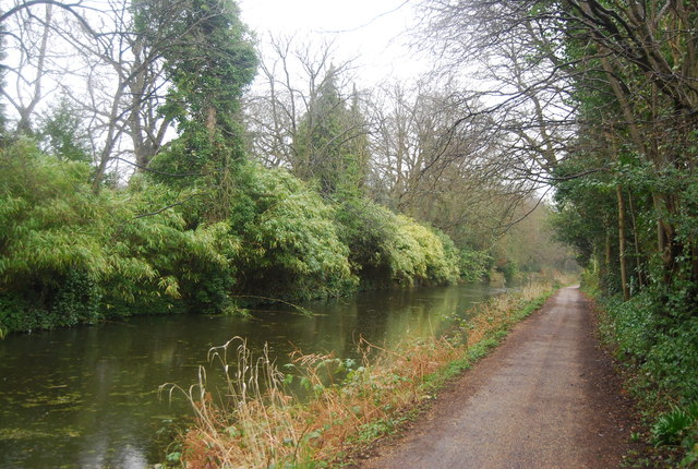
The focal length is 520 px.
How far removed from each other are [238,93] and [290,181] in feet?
12.9

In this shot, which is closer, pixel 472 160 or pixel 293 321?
pixel 472 160

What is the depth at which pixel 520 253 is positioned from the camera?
52.1 meters

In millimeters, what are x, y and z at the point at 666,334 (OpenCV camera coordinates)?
(4453, 1398, 7309)

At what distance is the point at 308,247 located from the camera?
18.5m

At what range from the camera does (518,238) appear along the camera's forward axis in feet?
122

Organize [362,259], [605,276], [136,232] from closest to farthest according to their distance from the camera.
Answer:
[136,232], [605,276], [362,259]

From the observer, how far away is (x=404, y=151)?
29750 millimetres

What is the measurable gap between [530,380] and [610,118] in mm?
4803

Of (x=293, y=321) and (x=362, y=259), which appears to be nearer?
(x=293, y=321)

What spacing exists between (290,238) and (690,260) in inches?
501

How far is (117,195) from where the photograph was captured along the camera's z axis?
15.2 metres

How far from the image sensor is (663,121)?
622 centimetres

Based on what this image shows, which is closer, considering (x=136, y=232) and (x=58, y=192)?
(x=58, y=192)

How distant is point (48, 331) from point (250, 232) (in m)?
7.02

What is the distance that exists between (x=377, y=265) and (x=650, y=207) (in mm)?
20419

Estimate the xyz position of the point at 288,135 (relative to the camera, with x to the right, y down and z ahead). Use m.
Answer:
(-3.44, -5.60, 29.61)

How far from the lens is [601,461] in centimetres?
459

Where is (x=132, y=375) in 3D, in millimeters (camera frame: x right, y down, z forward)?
(-3854, 2514, 9289)

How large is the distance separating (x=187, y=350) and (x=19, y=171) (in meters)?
4.93

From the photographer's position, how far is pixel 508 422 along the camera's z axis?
18.7 feet

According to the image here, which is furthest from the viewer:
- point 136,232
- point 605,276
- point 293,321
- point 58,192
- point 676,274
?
point 605,276

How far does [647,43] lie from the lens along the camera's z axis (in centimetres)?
573
